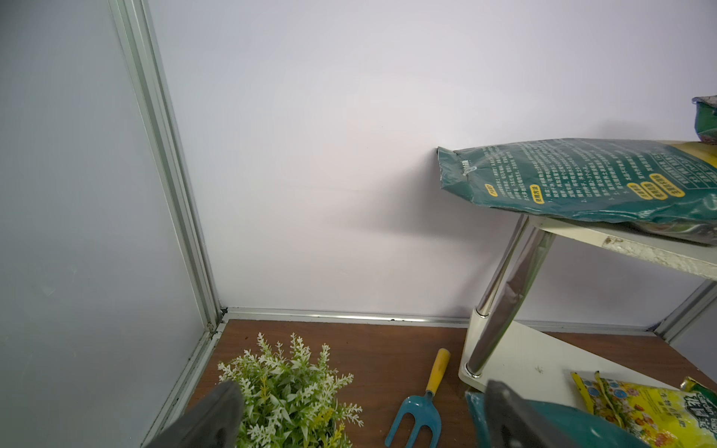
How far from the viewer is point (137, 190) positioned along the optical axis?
1.180 ft

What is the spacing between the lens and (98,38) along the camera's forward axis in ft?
0.95

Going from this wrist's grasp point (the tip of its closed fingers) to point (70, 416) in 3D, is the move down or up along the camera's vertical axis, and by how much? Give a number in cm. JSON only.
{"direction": "down", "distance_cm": 13.6}

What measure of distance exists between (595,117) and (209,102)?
0.60 metres

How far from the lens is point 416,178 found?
0.44 metres

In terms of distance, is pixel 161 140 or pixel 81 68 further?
pixel 161 140

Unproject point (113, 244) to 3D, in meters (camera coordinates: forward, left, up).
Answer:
(0.325, 0.317, -0.008)

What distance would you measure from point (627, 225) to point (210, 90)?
555 mm

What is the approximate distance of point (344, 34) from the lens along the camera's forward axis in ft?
1.12

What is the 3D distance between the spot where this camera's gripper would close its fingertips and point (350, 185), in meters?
0.38

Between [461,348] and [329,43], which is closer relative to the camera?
[329,43]

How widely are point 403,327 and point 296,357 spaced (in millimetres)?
351

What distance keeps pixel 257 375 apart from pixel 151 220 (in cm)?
29.6

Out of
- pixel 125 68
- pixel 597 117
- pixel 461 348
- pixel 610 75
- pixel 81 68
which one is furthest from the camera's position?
pixel 461 348

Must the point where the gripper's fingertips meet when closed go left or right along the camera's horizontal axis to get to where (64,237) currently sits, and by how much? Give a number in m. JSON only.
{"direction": "left", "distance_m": 0.313}

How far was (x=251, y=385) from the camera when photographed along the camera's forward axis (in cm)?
25.7

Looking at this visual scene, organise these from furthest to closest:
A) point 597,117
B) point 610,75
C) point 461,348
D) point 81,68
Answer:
1. point 461,348
2. point 597,117
3. point 610,75
4. point 81,68

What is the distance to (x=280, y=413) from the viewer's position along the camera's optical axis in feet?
0.79

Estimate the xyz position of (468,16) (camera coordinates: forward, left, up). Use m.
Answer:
(0.333, -0.147, 0.275)

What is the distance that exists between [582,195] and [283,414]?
0.36 m

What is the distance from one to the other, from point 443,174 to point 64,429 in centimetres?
50.2

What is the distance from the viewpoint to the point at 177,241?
44.8cm

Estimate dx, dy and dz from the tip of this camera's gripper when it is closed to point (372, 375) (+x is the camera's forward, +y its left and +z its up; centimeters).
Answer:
(37.9, -2.8, -19.3)

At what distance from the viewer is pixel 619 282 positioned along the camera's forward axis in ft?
1.81

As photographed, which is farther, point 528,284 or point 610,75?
point 610,75

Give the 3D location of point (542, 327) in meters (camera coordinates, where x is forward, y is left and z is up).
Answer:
(0.601, -0.441, -0.201)

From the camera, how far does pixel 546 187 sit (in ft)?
0.88
